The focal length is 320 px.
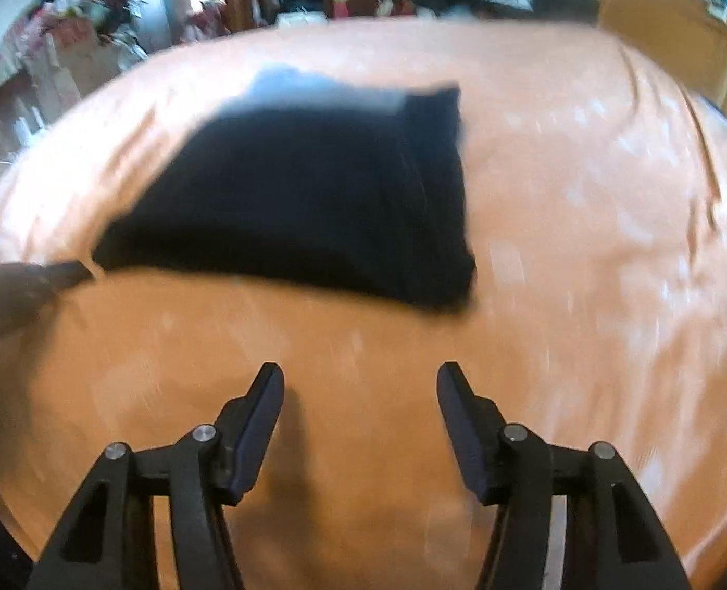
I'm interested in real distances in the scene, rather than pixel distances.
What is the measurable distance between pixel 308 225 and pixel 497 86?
17.33 inches

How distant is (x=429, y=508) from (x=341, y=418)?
6.2 cm

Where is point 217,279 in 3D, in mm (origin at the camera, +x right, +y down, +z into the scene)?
(-93, -10, 191)

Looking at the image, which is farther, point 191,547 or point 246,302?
point 246,302

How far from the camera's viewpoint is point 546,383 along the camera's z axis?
0.495ft

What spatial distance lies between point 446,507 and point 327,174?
0.719ft

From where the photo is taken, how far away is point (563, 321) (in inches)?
6.80

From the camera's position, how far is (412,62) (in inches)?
19.21

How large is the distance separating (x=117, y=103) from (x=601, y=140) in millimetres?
977

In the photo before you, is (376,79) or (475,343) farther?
(376,79)

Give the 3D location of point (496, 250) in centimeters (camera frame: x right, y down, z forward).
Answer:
(9.2, -3.1, 20.8)

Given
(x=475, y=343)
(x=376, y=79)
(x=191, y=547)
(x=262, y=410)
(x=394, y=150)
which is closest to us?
(x=191, y=547)

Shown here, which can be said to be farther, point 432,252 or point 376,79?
point 376,79

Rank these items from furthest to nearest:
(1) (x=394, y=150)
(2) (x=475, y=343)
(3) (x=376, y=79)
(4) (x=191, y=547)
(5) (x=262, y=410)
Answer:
(3) (x=376, y=79), (1) (x=394, y=150), (2) (x=475, y=343), (5) (x=262, y=410), (4) (x=191, y=547)

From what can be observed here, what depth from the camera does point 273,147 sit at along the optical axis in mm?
235

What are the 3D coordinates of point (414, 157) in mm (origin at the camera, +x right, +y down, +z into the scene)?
(40, -107, 234)

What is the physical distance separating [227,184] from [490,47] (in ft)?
2.46

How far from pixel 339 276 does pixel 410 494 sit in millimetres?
125

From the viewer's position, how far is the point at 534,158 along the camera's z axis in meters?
0.28

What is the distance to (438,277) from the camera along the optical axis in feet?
0.61

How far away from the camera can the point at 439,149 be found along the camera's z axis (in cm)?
24.6

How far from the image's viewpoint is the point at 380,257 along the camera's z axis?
189mm

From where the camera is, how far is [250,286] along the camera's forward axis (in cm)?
18.9
